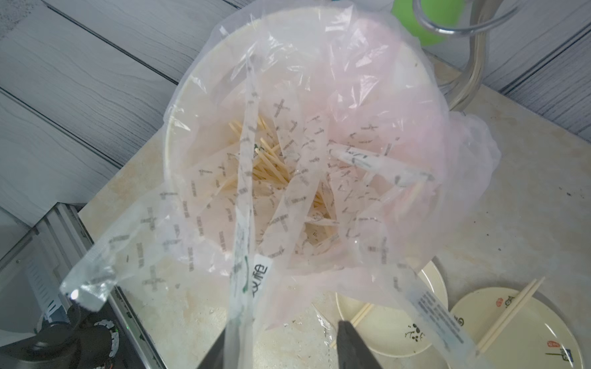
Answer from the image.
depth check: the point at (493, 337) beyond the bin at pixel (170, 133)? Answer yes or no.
yes
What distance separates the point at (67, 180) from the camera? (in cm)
45.0 cm
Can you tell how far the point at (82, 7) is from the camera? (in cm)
33.5 cm
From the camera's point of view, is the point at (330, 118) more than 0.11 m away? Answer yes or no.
yes
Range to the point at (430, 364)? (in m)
0.295 m
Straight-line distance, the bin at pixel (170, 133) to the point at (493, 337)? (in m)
0.433 m
